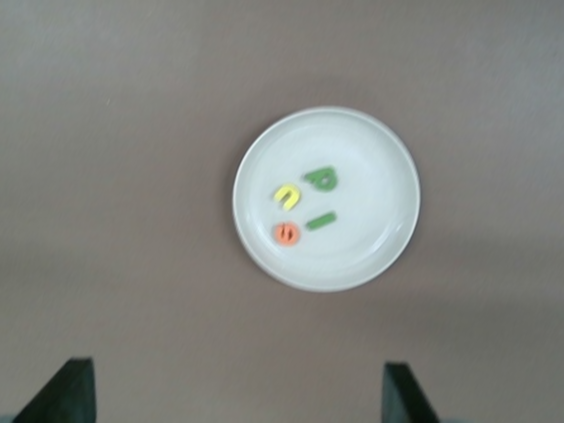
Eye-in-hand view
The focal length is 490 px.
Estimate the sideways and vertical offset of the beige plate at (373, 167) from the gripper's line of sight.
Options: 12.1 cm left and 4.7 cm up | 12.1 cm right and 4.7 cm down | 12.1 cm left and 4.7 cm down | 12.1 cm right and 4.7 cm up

12.1 cm right and 4.7 cm up

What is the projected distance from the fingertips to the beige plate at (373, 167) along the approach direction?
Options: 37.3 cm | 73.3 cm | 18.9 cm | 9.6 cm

37.3 cm

